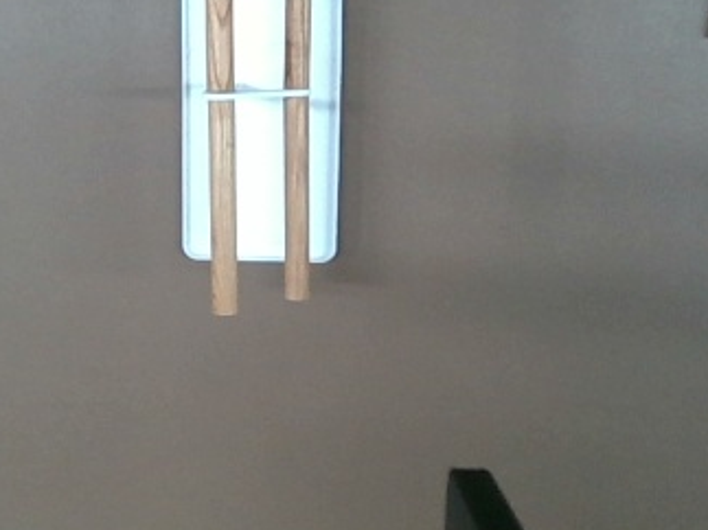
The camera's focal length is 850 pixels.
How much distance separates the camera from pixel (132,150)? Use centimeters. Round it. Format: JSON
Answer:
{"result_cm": 57}
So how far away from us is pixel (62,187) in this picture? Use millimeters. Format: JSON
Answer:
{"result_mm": 572}
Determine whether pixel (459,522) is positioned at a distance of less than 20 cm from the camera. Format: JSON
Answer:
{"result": true}
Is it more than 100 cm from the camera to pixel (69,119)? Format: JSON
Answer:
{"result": false}
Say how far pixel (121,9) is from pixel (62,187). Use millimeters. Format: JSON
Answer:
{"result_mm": 130}
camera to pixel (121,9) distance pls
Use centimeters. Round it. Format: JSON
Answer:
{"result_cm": 55}
